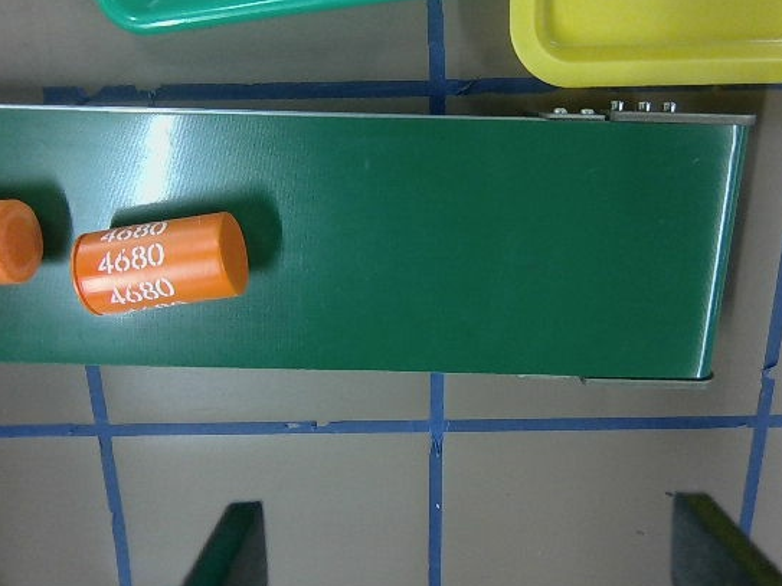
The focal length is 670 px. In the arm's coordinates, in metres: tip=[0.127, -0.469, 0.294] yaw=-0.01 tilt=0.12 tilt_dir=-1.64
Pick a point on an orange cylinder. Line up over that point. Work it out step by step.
Orange cylinder: pixel (160, 264)
Where the gripper would land: (438, 282)
Gap right in the image ≈ -0.146 m
Gap up in the image ≈ 0.020 m
Image right, in the arm's axes = (cos(yaw), sin(yaw)) = (cos(-0.01), sin(-0.01)) = (1.000, -0.010)
Image up, in the arm's axes = (-sin(yaw), cos(yaw)) = (0.010, 1.000)
Move = gap right × image right + gap up × image up = -0.146 × (1.000, -0.010) + 0.020 × (0.010, 1.000) = (-0.146, 0.021) m
New position = tip + move = (0.127, -0.469) + (-0.146, 0.021) = (-0.019, -0.448) m
Distance to move = √((-0.146)² + 0.021²) = 0.148 m
Lined up before moving (within 0.02 m)? 0.148 ≥ 0.02, so no
